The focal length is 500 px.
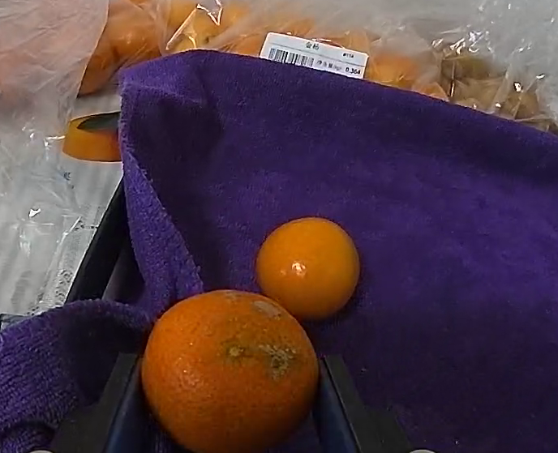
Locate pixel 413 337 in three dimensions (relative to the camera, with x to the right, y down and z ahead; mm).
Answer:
(49, 39, 172)

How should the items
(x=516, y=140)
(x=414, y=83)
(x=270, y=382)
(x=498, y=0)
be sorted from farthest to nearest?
1. (x=498, y=0)
2. (x=414, y=83)
3. (x=516, y=140)
4. (x=270, y=382)

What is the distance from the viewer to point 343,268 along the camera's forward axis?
158mm

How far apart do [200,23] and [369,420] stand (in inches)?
9.19

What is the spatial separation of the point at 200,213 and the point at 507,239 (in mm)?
145

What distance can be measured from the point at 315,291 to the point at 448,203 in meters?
0.110

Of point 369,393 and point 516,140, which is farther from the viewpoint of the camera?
point 516,140

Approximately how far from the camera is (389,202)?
0.224 m

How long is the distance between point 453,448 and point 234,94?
0.175m

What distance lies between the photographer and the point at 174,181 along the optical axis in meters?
0.179

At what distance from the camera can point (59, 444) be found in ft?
0.253

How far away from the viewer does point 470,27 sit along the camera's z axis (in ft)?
0.982

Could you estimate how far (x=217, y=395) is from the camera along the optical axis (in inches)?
3.78

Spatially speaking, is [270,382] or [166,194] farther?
[166,194]

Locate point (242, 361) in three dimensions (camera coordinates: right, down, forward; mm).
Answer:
(-7, 28, 99)

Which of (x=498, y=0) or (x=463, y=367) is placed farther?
(x=498, y=0)

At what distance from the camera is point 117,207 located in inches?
5.88

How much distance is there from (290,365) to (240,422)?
0.053ft

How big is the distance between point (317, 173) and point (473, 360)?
107mm

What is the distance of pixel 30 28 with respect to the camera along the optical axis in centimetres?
20.1

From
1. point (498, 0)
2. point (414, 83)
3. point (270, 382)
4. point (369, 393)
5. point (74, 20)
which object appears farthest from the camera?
point (498, 0)

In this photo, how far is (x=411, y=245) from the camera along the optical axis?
20.6 centimetres

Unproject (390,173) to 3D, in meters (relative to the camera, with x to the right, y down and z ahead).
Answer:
(0.054, -0.026, 0.238)
